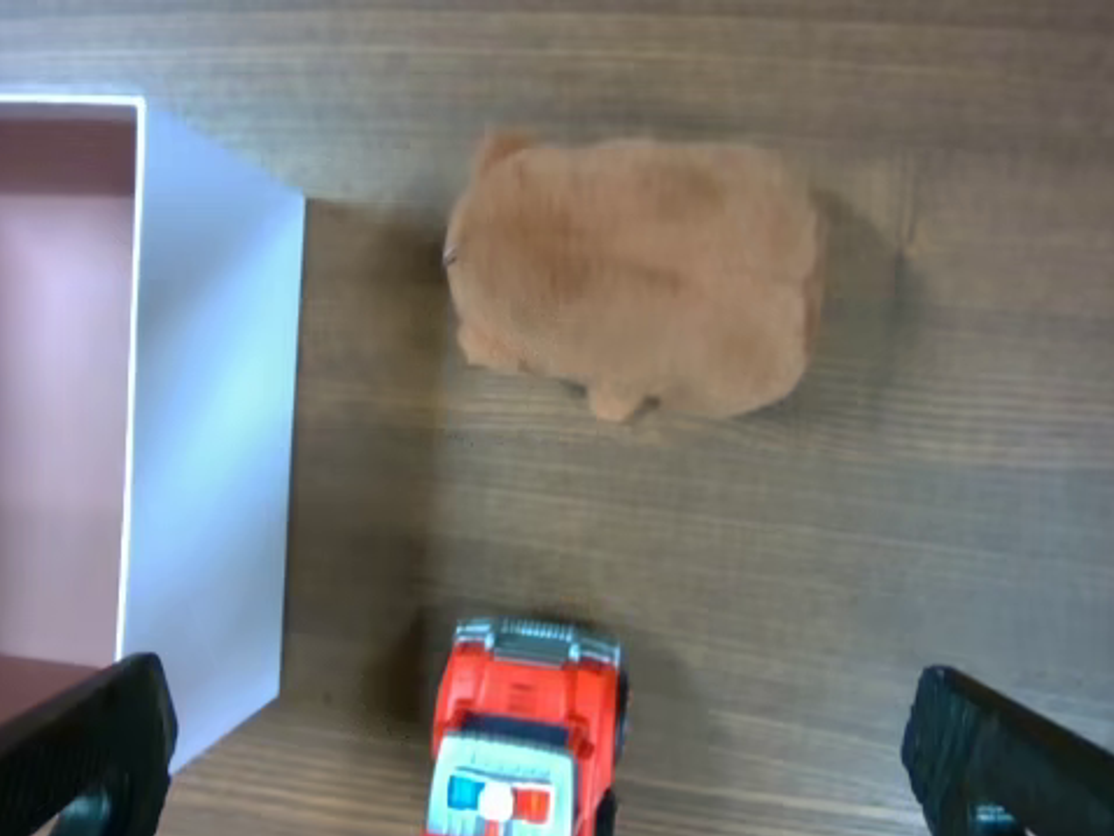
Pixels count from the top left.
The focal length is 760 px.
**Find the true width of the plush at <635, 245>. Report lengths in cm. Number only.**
10.1

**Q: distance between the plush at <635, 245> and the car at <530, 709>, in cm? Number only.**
13.7

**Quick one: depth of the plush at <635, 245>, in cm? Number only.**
18.2

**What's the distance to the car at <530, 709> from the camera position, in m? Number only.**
0.223

